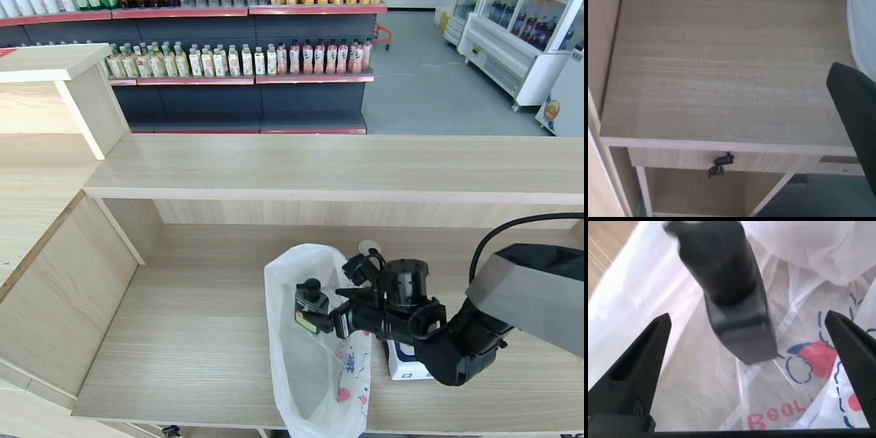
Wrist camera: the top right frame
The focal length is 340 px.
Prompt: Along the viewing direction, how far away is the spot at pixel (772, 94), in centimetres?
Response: Approximately 47.9 centimetres.

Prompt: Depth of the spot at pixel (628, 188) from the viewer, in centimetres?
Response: Approximately 72.6 centimetres.

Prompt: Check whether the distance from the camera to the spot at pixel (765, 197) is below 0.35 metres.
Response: No.

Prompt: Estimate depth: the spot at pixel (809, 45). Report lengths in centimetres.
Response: Approximately 53.6 centimetres.

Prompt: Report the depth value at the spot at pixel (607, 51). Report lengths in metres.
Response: Approximately 0.450 metres.

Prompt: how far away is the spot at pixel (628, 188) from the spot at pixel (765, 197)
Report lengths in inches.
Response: Approximately 11.6 inches.

